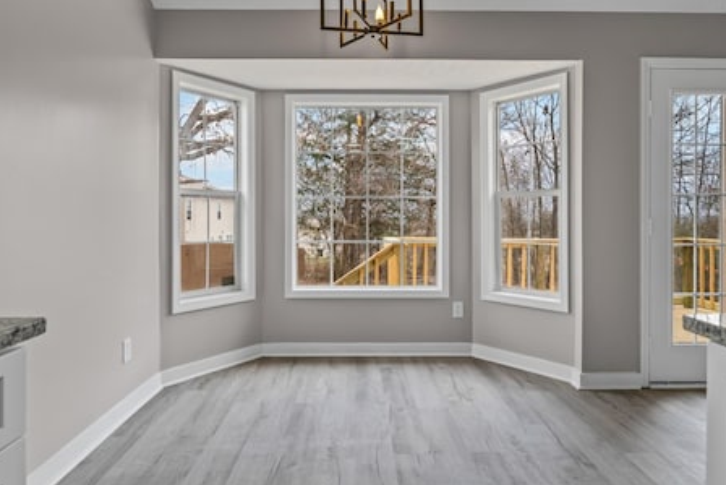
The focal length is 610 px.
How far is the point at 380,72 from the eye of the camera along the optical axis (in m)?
4.26

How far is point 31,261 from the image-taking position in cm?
248

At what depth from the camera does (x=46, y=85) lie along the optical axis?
259cm

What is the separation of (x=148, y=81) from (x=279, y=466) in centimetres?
249

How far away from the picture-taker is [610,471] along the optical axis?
2.69 metres

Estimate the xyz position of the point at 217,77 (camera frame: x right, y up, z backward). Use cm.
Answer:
(-105, 120, -438)

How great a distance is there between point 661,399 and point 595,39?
2331mm

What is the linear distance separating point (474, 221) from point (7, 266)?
3.34 meters

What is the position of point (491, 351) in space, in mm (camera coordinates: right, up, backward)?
(993, -833, -4699)

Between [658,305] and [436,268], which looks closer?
[658,305]

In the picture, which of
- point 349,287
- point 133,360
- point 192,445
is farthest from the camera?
point 349,287

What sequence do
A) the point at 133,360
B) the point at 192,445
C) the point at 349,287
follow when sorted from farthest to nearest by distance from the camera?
1. the point at 349,287
2. the point at 133,360
3. the point at 192,445

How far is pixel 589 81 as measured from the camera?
13.0 feet

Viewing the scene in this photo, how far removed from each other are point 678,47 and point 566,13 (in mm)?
765

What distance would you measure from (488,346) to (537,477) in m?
2.14

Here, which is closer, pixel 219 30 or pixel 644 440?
pixel 644 440

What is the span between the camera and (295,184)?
4.84m

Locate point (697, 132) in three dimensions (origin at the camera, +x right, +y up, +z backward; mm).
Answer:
(2213, 730, -3979)

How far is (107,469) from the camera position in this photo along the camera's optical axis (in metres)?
2.75

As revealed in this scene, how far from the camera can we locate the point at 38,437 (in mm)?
2517

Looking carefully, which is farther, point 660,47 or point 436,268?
point 436,268

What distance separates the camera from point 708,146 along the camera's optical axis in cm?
398

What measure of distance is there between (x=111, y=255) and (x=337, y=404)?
1.53 metres
